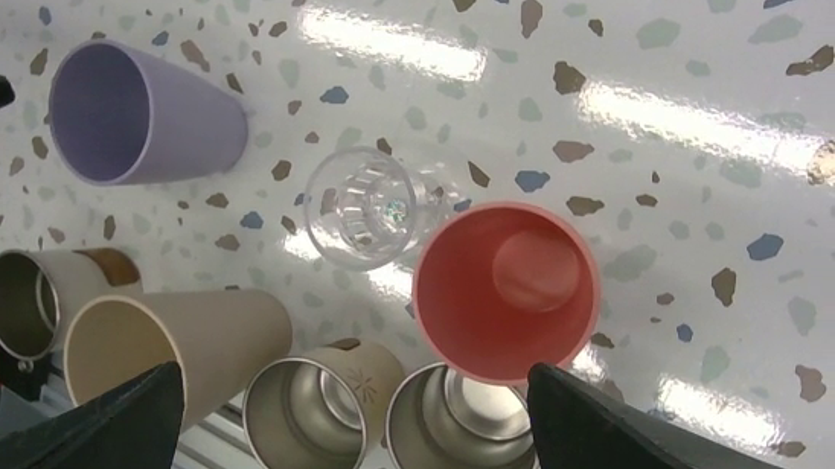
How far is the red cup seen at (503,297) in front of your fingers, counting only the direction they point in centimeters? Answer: Approximately 14.6cm.
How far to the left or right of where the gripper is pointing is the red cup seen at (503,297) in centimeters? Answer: I'd say 8.5cm right.
